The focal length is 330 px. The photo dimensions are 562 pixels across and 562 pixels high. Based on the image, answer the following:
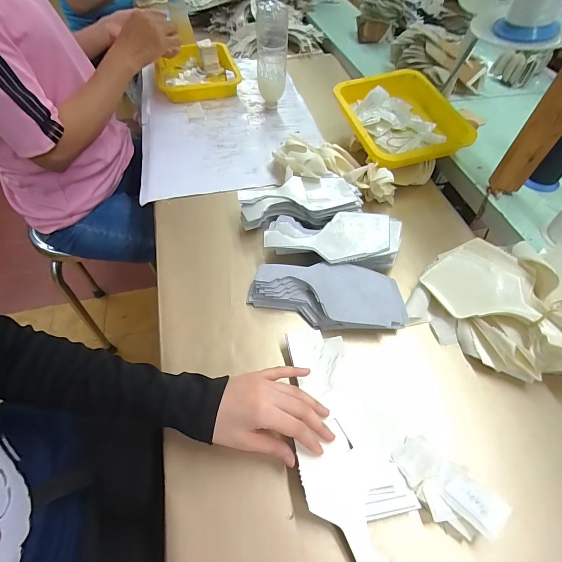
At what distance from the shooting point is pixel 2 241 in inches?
53.20

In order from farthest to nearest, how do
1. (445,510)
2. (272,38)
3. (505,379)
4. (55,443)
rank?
(272,38) → (505,379) → (55,443) → (445,510)

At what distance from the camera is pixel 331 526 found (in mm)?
324

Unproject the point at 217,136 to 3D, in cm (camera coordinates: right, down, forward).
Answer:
(-13.4, -30.4, 69.5)

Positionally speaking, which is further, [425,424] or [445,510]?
[425,424]

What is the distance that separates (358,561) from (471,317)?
0.303 metres

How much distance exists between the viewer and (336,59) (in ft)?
2.946

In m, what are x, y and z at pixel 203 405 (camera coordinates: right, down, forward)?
(-0.076, 0.123, 0.323)

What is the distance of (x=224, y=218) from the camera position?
23.06 inches

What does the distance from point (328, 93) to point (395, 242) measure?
2.478 ft

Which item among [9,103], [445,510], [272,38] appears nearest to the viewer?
[445,510]

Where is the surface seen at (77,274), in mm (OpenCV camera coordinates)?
(-732, -24, 1186)

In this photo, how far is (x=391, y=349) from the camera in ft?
1.441

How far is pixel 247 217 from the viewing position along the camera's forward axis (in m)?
0.522

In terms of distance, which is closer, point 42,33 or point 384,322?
point 384,322

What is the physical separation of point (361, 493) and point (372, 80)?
70.4 cm

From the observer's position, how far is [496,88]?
2.523ft

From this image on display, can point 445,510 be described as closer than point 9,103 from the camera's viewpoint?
Yes

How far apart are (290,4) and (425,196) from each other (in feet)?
2.648

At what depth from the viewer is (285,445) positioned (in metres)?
0.334

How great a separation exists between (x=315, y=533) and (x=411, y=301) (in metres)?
0.305

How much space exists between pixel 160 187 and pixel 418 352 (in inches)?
20.16

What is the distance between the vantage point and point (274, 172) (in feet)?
2.142
